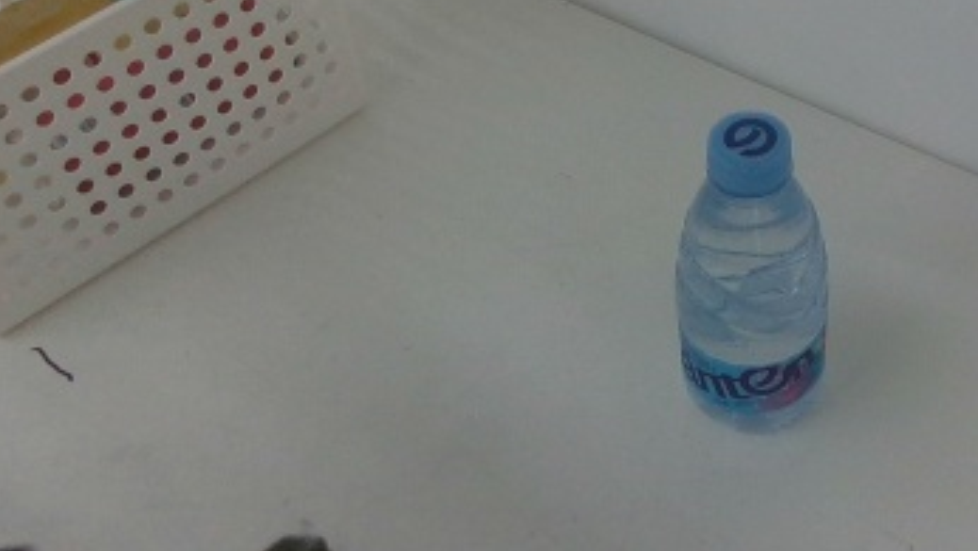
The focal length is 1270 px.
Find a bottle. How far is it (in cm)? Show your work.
Location: (750, 272)
Opposite edges: (676, 262), (826, 262)
Size in pixels = 826 − 676 = 150 px
Real size ≈ 6.0 cm
Distance = focal length × real size / size in pixels = 1270 × 6.0 / 150 = 50.8 cm
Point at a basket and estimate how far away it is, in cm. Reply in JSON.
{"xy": [74, 69], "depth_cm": 57.0}
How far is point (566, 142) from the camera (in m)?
0.716
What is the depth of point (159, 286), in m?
0.659
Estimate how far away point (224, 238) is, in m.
0.678
